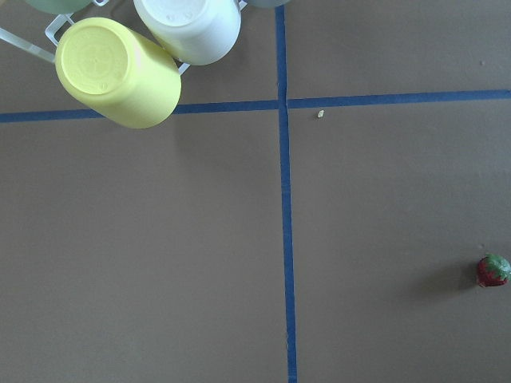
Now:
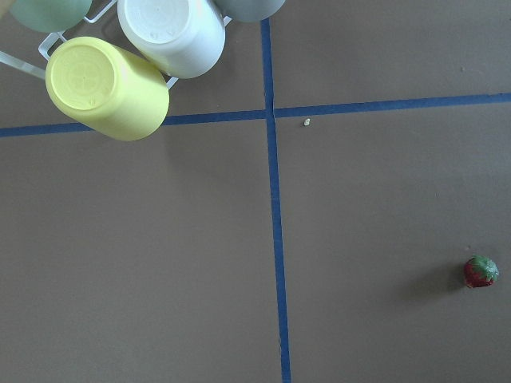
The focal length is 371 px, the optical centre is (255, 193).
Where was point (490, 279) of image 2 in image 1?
[504, 279]
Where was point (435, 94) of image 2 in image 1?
[453, 88]
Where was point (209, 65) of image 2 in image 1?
[223, 51]
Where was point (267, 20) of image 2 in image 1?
[282, 7]
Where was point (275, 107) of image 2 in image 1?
[288, 97]
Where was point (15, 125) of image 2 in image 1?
[20, 110]
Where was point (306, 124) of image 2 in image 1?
[319, 115]
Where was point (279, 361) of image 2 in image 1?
[285, 356]
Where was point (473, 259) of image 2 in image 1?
[487, 258]
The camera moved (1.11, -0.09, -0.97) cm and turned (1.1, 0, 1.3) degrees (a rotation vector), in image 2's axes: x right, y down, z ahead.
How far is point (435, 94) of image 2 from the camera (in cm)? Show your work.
Same point in image 1: (453, 88)
Lens distortion: small
With the camera's turn undone = (453, 88) rotated by (-1.1, 0, -1.3) degrees = (450, 91)
Shift in x = 450 - 435 = 15 px
Pixels from centre = 450 - 255 = 195 px
Depth = (focal length * move right - pixels from centre * move ahead) / shift = (371 * 1.11 - 195 * (-0.97)) / 15 = (411.81 - (-189.15)) / 15 = 600.96 / 15 = 40.1 cm
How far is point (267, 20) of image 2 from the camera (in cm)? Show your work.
Same point in image 1: (282, 7)
Lens distortion: small
With the camera's turn undone = (282, 7) rotated by (-1.1, 0, -1.3) degrees = (278, 15)
Shift in x = 278 - 267 = 11 px
Pixels from centre = 278 - 255 = 23 px
Depth = (focal length * move right - pixels from centre * move ahead) / shift = (371 * 1.11 - 23 * (-0.97)) / 11 = (411.81 - (-22.31)) / 11 = 434.12 / 11 = 39.5 cm
